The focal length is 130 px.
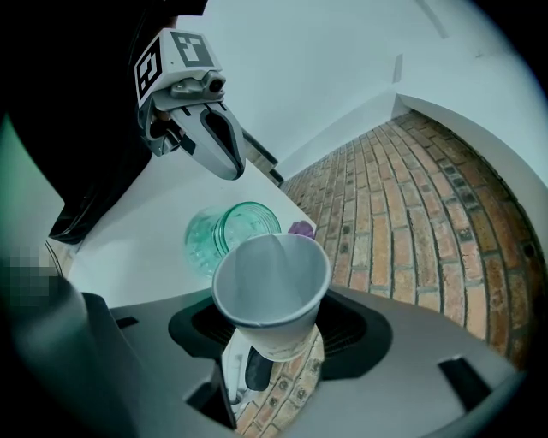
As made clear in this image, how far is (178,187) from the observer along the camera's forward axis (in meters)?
0.274

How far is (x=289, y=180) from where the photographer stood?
138.0 cm

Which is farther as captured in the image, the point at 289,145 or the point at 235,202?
the point at 289,145

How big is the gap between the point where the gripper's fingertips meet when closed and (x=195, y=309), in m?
0.066

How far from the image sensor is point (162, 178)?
0.252 m

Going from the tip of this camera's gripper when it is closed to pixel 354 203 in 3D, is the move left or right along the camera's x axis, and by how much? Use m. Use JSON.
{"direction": "right", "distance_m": 0.327}

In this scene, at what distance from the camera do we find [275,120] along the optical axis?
1.090 m

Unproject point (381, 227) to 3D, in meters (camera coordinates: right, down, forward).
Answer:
(0.323, 0.018, 0.334)

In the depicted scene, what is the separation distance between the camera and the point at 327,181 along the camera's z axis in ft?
2.465

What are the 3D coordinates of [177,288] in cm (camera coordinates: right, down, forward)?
(-21.9, 14.9, 22.4)

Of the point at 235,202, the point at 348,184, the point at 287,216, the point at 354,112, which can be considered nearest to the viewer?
the point at 235,202

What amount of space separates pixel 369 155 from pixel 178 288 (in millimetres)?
975

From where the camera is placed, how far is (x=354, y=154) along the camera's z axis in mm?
706

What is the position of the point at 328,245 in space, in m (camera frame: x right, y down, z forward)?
(0.191, 0.092, 0.455)

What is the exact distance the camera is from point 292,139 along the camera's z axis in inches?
46.14

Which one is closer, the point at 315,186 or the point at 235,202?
the point at 235,202

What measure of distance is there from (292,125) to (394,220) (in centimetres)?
121.0

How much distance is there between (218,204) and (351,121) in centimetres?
115.6

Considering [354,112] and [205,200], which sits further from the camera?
[354,112]

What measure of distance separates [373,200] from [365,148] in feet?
1.637

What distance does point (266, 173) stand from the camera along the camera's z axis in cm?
147.4

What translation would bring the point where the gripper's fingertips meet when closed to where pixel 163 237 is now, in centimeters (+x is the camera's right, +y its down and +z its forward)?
(-24.6, -1.7, 12.6)

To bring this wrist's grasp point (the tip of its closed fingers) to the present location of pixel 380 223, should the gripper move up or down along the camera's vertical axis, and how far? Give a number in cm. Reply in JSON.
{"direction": "up", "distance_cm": 4.5}

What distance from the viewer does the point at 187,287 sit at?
238 mm

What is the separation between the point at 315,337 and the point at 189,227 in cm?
43.2

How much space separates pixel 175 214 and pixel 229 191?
0.515 ft

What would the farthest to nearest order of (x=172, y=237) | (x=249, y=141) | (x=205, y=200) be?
(x=249, y=141)
(x=205, y=200)
(x=172, y=237)
